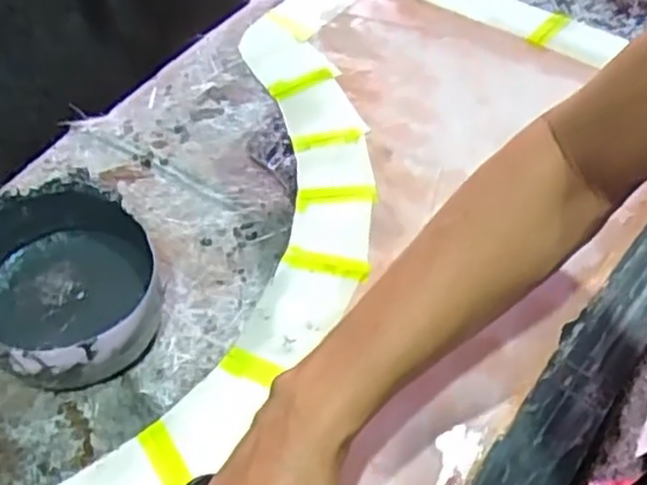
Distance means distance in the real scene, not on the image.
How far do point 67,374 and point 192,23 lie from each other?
1.11 metres

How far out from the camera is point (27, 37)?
1354mm

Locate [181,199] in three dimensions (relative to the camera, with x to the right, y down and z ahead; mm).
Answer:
(-156, -48, 800)

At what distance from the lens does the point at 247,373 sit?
490 mm

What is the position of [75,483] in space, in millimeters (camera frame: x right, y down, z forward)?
(-154, 149, 448)

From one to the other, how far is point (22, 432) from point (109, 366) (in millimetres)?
97

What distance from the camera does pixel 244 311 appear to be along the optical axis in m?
0.73

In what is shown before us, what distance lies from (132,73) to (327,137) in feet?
3.46

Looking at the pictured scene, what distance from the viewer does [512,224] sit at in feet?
1.27

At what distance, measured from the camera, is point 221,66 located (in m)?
0.92

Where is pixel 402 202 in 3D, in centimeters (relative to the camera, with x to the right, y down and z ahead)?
(6.1, -3.1, 56.5)

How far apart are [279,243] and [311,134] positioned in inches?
7.08

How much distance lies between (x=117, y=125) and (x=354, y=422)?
1.984ft

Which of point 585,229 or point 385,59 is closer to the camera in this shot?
point 585,229

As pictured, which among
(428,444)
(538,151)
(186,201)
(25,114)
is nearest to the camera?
(538,151)

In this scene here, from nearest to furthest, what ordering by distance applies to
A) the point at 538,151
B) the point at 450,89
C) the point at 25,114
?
the point at 538,151
the point at 450,89
the point at 25,114

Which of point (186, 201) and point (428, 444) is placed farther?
point (186, 201)

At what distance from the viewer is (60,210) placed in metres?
0.69

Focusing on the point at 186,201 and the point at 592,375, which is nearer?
the point at 592,375

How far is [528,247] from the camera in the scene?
391mm

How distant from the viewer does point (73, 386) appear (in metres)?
0.67

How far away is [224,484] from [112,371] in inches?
13.42

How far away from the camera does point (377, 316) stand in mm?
385
